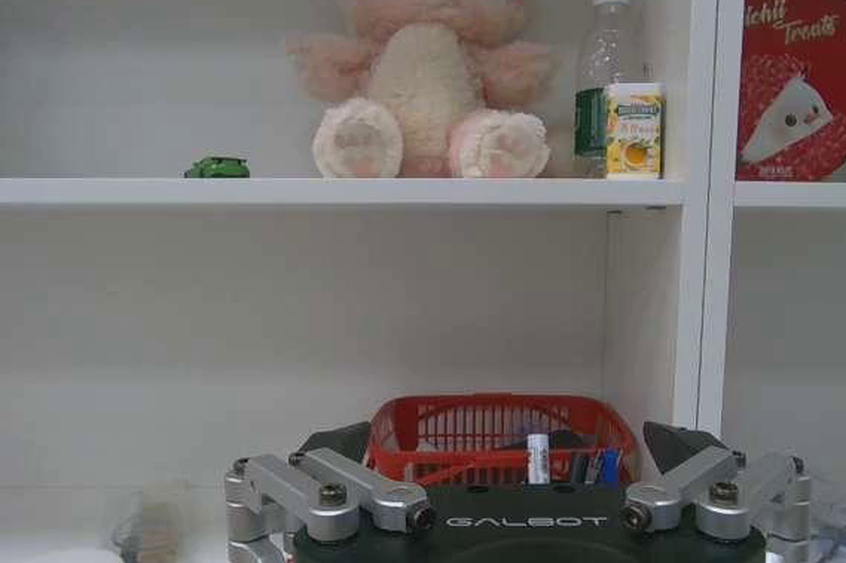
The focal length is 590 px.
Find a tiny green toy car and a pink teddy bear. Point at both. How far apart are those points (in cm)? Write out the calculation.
Tiny green toy car: pixel (232, 165), depth ≈ 49.3 cm
Pink teddy bear: pixel (427, 82), depth ≈ 52.7 cm
Difference across the image ≈ 18.1 cm
Depth difference = 52.7 − 49.3 = 3.4 cm
Total distance = √(difference across the image² + depth difference²) = √(18.1² + 3.4²) = 18.4 cm
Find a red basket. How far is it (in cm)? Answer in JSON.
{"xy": [440, 438], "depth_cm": 68.4}
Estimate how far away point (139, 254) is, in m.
0.669
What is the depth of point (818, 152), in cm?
58.9
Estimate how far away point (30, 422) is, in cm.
69.3
